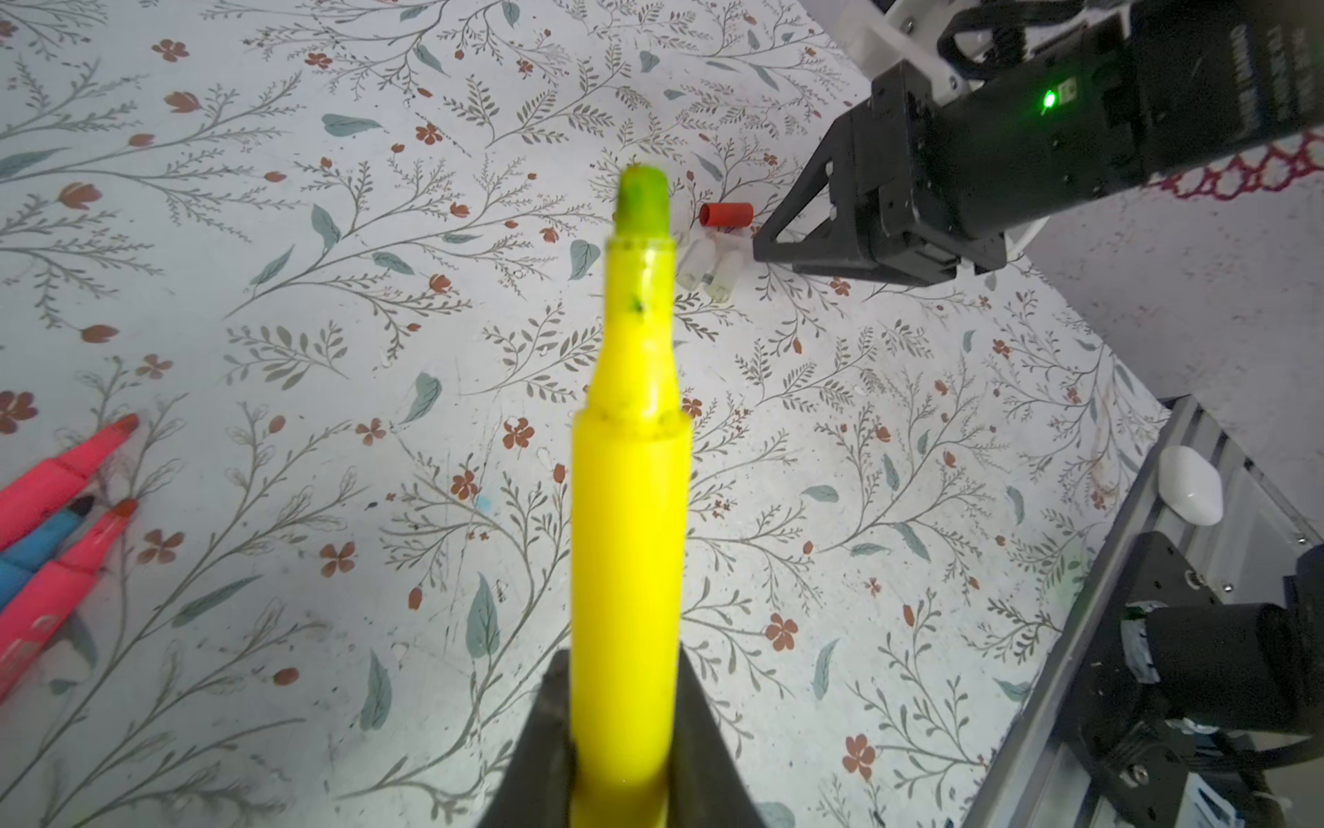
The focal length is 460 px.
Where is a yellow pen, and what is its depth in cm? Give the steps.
Position in the image: (632, 424)
Edge pixels: (572, 495), (687, 500)
Apparent size = √((687 - 572)² + (500 - 495)²) = 115 px
Actual size ≈ 1.4 cm
Distance = focal length · actual size / apparent size = 460 · 1.4 / 115 = 5.6 cm
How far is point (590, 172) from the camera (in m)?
0.33
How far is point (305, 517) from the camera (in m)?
0.20
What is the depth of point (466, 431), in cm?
23.5
